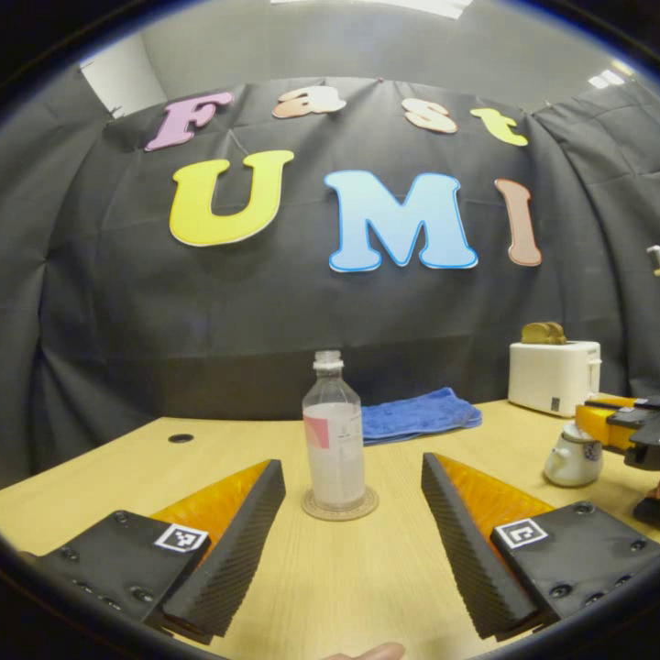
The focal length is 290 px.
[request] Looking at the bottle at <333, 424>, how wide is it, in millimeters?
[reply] 59 mm or so.
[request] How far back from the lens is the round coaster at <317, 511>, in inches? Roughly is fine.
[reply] The camera is 11 in from the round coaster at <317, 511>.
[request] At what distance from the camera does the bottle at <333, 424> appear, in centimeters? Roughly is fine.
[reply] The camera is 28 cm from the bottle at <333, 424>.
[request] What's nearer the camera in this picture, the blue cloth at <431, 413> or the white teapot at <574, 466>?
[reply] That's the white teapot.
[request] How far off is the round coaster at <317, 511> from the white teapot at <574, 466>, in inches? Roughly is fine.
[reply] 12 in or so.
